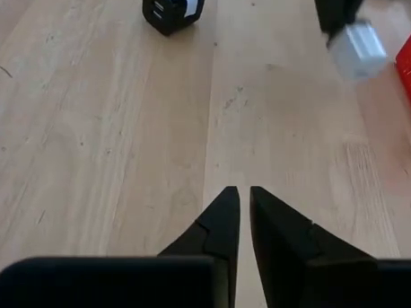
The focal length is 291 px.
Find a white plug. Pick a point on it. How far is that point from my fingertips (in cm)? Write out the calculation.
Where the fingertips would meet: at (243, 197), depth: about 10.9 cm
White plug: at (357, 50), depth: about 20.8 cm
Ahead = object depth - fingertip depth = 20.8 - 10.9 = 9.9 cm
Right of the fingertips: about 9.2 cm
Down from the fingertips: about -8.8 cm
Straight-line distance = sqrt(ahead^2 + right^2 + down^2) = sqrt(9.9^2 + 9.2^2 + (-8.8)^2) = 16.1 cm
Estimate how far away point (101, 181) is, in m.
0.16
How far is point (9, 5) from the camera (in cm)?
20.4
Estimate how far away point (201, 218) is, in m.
0.08
